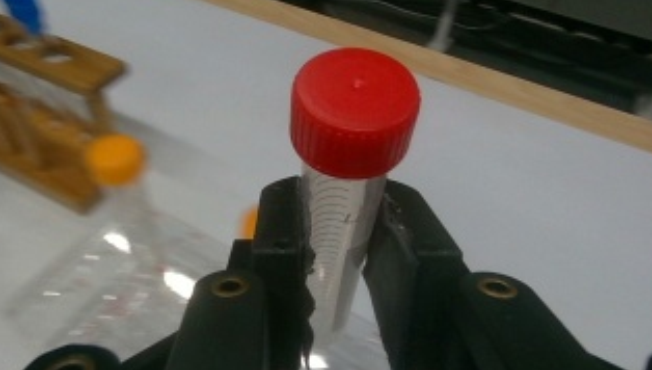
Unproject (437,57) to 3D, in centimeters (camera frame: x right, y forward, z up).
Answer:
(13.0, 54.8, 15.1)

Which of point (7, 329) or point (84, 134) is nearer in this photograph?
point (7, 329)

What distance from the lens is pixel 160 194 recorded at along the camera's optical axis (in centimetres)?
31.9

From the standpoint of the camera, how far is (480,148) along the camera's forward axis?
1.319 ft

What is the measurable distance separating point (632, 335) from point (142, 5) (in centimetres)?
55.5

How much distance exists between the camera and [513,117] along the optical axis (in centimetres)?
44.3

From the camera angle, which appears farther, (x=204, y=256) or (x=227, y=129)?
(x=227, y=129)

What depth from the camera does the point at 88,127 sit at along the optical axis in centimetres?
32.6

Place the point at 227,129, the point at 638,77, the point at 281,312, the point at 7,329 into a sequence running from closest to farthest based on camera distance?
the point at 281,312
the point at 7,329
the point at 227,129
the point at 638,77

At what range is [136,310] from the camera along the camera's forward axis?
18.5 centimetres

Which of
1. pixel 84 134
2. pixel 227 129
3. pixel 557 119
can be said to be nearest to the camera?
pixel 84 134

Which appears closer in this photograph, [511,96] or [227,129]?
[227,129]

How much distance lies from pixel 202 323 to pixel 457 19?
2.134 meters

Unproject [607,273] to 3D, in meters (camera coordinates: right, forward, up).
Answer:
(0.192, 0.322, -0.061)

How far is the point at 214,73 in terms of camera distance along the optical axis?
1.429 ft

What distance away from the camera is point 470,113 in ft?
1.443

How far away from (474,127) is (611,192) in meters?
0.120

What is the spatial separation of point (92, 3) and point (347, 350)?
0.510m

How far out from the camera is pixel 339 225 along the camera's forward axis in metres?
0.079

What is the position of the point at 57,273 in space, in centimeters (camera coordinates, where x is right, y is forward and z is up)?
(-11.7, 18.6, -3.8)

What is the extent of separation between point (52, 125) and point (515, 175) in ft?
1.218

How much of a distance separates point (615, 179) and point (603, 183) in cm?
1.5

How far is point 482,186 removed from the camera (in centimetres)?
36.9
